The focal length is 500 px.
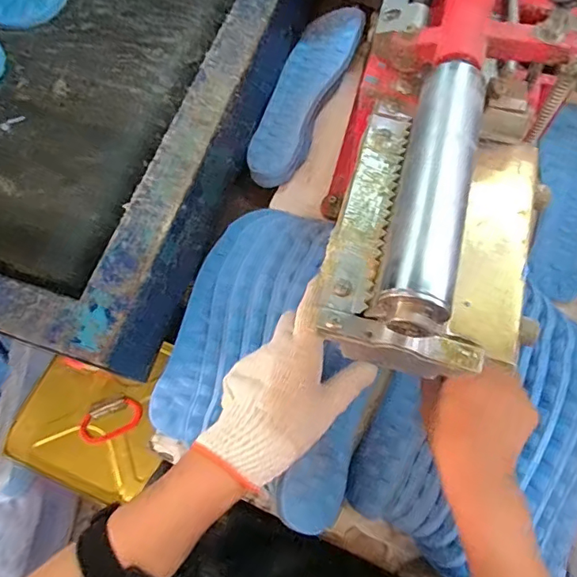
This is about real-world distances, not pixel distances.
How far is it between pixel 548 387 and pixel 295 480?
22.4 cm

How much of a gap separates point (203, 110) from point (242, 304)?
18.8 centimetres

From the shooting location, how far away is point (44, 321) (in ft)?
1.353

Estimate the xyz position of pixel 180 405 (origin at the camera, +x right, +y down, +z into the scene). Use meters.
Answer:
(-0.101, 0.111, 0.492)

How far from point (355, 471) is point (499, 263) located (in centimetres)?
23.9

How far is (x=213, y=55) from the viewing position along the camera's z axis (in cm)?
49.4

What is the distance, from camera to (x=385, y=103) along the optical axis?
0.349 meters

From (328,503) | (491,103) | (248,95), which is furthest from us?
(248,95)

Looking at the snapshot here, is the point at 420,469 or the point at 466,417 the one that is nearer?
the point at 466,417

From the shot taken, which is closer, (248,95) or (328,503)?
(328,503)

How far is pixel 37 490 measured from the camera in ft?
2.986

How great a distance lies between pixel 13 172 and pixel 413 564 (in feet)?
1.637

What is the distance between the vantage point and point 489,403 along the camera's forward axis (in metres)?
0.359

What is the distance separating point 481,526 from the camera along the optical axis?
0.337 metres

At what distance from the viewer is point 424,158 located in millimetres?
277

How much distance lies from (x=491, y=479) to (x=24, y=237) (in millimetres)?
421

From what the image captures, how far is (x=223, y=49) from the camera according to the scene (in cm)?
49.7

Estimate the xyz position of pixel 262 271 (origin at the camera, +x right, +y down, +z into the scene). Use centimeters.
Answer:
(-2.4, -1.7, 48.3)

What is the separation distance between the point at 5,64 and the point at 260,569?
0.546 metres

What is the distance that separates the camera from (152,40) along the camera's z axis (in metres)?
0.512

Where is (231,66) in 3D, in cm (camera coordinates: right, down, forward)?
(-5.5, -22.2, 48.6)

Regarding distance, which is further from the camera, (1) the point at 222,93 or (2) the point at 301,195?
(2) the point at 301,195

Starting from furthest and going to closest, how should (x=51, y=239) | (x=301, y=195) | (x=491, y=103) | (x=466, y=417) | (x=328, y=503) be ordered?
(x=301, y=195)
(x=51, y=239)
(x=328, y=503)
(x=466, y=417)
(x=491, y=103)
